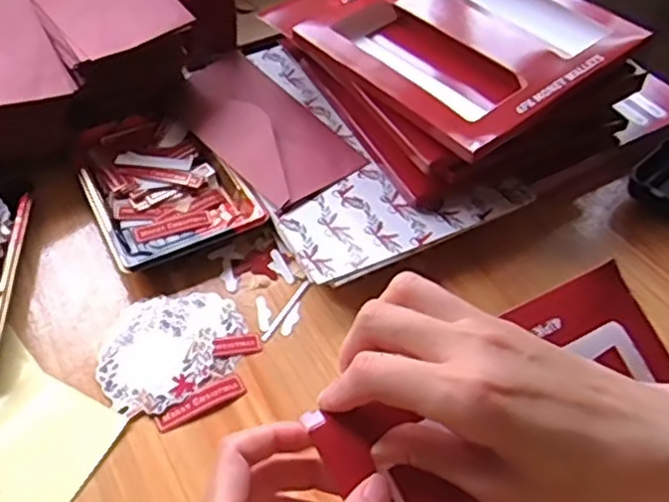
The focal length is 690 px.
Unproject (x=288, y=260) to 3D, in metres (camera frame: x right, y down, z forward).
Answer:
(-0.035, 0.007, 0.494)

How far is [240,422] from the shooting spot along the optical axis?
417mm

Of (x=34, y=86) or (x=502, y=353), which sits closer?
(x=502, y=353)

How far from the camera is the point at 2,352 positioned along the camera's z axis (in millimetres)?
433

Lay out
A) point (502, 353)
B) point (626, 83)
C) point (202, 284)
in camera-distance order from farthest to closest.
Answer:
point (626, 83) → point (202, 284) → point (502, 353)

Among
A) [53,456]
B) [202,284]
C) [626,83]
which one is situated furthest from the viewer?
[626,83]

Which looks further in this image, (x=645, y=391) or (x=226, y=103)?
(x=226, y=103)

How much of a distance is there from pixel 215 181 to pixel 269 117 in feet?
0.223

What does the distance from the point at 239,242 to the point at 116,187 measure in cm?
11.0

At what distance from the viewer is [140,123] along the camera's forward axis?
57.4 centimetres

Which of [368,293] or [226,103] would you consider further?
[226,103]

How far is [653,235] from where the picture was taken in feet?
1.769

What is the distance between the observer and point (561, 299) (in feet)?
1.213

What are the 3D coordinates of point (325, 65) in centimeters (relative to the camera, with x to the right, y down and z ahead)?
(-0.9, -14.3, 52.7)

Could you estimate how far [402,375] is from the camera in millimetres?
279

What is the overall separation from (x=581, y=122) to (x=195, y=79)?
0.325 meters

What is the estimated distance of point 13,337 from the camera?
17.43 inches

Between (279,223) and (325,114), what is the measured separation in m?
0.127

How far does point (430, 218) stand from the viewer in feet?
1.648

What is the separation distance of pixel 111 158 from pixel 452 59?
0.918 ft

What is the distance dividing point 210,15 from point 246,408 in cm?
35.6

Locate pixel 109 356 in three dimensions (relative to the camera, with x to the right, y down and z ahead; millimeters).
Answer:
(-148, 69, 437)

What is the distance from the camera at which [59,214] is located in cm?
51.4
